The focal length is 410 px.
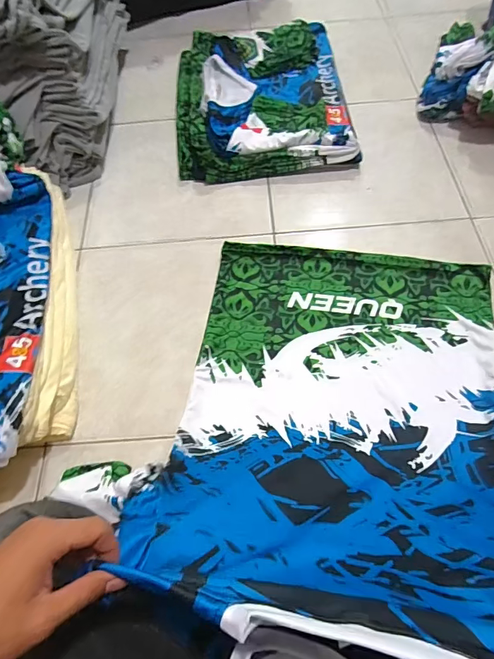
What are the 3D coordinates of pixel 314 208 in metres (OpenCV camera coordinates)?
(0.141, -0.252, 0.845)

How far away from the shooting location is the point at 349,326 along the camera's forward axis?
0.706m

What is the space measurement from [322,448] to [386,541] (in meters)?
0.148

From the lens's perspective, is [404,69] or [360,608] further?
[404,69]

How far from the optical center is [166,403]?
67.1 cm

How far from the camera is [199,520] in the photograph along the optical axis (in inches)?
17.96

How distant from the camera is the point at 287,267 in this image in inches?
30.25

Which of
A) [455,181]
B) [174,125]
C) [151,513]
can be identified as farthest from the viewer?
[174,125]

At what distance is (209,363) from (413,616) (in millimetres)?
450

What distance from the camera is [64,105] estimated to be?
30.74 inches

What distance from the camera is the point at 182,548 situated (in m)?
0.421

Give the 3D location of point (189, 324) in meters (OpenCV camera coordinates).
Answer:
(-0.104, -0.009, 0.733)

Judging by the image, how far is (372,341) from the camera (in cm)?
69.3

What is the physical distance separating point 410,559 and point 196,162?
79.9 cm

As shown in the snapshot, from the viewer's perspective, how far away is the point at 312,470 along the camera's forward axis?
565 mm

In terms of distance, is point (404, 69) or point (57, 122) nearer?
point (57, 122)

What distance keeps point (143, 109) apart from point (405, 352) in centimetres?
87.9

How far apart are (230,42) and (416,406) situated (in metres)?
0.983

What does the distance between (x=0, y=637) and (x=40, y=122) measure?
31.88 inches

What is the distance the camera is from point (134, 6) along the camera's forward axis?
1.111 meters

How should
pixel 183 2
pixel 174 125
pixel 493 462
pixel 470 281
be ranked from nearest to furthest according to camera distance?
pixel 493 462 < pixel 470 281 < pixel 174 125 < pixel 183 2

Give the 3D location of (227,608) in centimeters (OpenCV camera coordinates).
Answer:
(-1.4, 20.3, 29.6)

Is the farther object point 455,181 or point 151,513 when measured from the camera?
point 455,181
